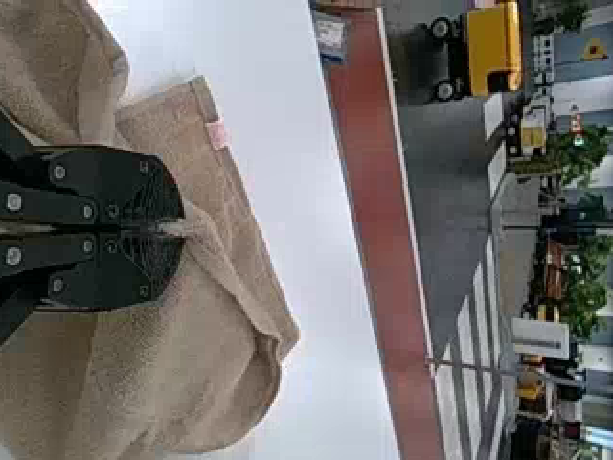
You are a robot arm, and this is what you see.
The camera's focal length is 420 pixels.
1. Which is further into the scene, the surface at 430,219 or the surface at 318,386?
the surface at 430,219
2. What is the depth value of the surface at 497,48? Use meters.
3.50m
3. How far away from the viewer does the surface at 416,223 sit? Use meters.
3.46m
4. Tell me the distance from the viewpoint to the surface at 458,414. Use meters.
4.61m
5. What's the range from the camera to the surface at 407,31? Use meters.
3.33m
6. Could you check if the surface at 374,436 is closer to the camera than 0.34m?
no
